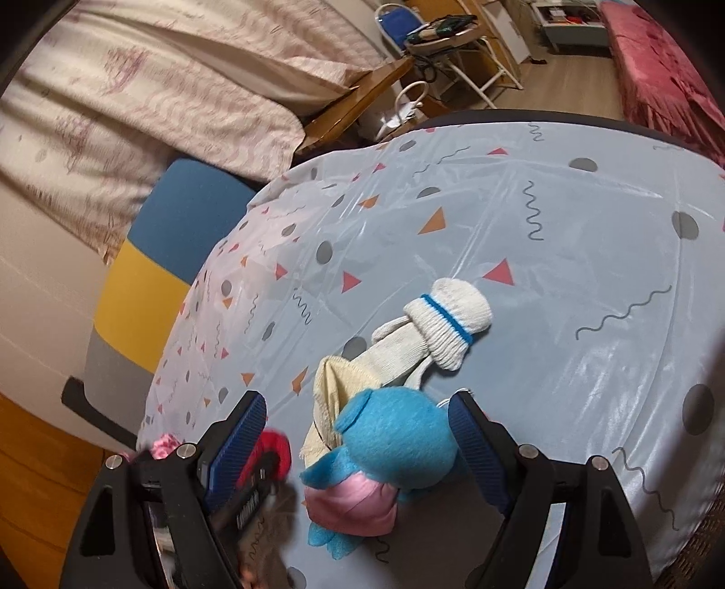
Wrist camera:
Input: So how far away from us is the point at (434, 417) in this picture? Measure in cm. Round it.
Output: Around 14 cm.
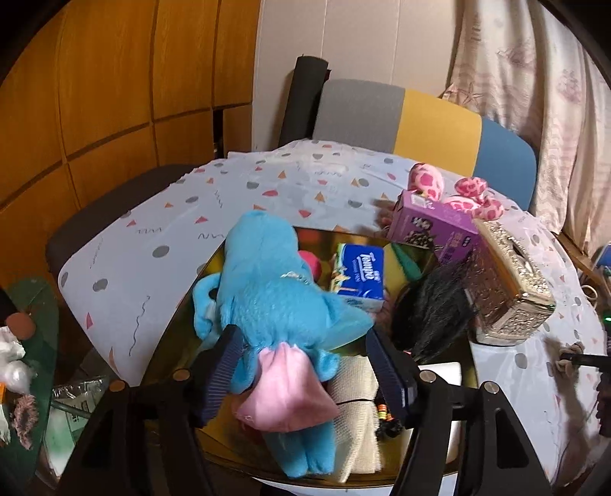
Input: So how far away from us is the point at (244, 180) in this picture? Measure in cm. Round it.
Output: Around 54 cm.
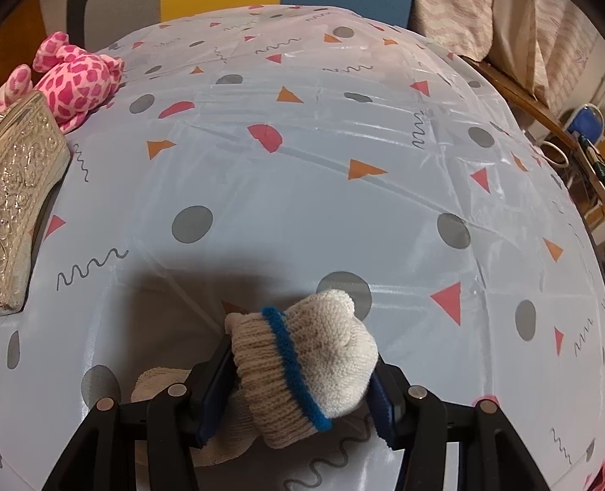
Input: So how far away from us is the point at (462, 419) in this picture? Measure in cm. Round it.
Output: Around 6 cm.
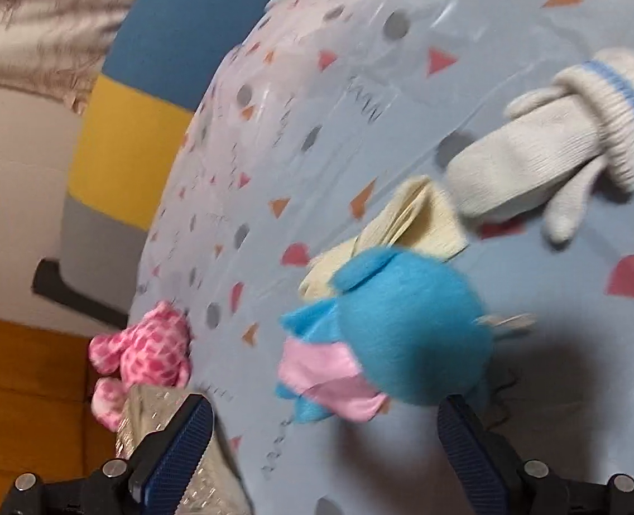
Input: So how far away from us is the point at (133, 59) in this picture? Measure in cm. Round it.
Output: Around 68 cm.
